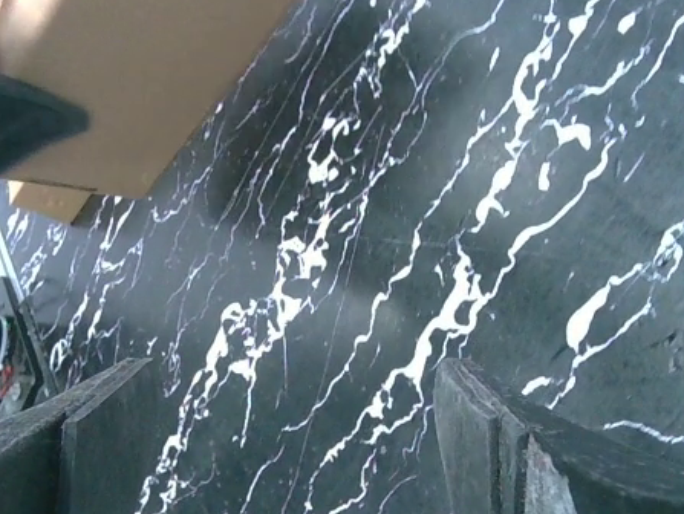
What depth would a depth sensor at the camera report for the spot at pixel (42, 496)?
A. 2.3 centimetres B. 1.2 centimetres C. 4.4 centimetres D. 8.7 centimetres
D. 8.7 centimetres
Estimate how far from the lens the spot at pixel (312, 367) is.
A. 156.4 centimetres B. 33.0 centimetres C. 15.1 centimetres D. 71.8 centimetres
B. 33.0 centimetres
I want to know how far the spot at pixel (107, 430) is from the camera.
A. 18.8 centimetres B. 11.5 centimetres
B. 11.5 centimetres
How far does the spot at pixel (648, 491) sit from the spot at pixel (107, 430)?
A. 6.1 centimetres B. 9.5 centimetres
B. 9.5 centimetres
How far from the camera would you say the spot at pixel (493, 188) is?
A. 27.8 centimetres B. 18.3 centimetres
A. 27.8 centimetres
